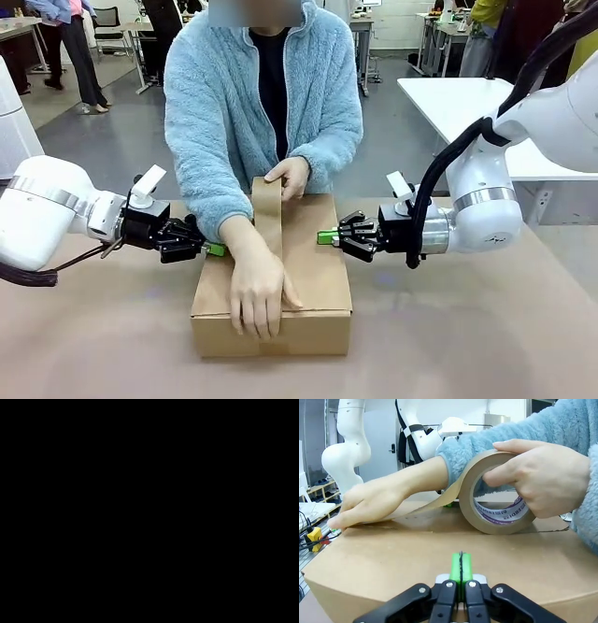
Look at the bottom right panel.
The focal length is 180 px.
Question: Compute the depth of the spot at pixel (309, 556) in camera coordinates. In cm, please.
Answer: 58.3cm.

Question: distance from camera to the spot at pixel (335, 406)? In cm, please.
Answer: 281.0cm.

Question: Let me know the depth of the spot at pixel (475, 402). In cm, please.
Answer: 291.9cm.

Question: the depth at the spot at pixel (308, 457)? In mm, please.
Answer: 2393mm.

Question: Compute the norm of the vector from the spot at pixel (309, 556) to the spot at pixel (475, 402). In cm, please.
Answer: 339.3cm.

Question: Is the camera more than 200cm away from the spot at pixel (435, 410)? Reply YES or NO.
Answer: YES.

